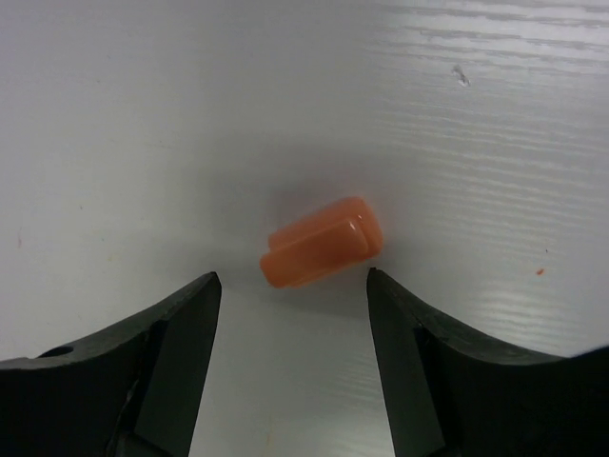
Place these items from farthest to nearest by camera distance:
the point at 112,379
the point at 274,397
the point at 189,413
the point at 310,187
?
the point at 274,397
the point at 310,187
the point at 189,413
the point at 112,379

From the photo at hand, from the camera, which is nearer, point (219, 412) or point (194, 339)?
point (194, 339)

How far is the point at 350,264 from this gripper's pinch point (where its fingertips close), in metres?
0.03

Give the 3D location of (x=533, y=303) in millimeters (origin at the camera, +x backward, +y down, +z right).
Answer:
(-137, 27, 84)

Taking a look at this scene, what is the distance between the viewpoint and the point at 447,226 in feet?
0.45

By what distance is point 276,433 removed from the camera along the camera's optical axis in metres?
0.18

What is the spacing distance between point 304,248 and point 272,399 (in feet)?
0.28

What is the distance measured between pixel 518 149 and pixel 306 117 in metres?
0.07

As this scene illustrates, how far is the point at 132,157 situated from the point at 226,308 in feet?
0.25

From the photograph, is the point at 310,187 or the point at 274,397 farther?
the point at 274,397

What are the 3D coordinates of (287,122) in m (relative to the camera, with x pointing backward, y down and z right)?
(-0.140, -0.040, -0.007)

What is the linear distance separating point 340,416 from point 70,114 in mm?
179

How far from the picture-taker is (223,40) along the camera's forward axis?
137 millimetres

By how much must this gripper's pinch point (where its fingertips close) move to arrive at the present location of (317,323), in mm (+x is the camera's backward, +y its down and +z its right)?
(-11, 20, 10)

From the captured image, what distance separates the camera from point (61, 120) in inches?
6.37

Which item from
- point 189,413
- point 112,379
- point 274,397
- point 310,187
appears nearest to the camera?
point 112,379

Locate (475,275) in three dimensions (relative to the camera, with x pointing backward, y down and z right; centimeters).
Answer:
(-14.0, 1.7, 6.3)

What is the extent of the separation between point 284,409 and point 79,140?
0.15 metres

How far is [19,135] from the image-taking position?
0.17 meters

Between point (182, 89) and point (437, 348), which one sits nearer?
point (437, 348)

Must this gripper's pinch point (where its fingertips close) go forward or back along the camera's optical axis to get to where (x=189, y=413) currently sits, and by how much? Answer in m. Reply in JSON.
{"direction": "back", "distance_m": 0.040}

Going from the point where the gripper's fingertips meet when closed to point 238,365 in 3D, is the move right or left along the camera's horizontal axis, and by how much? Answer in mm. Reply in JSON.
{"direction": "left", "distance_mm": 27}

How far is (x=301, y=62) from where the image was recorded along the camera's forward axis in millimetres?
133

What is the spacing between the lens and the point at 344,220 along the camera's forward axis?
131mm

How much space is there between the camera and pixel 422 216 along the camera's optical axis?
5.44 inches

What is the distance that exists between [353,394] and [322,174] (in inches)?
3.85

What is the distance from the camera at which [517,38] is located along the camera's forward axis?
0.12 m
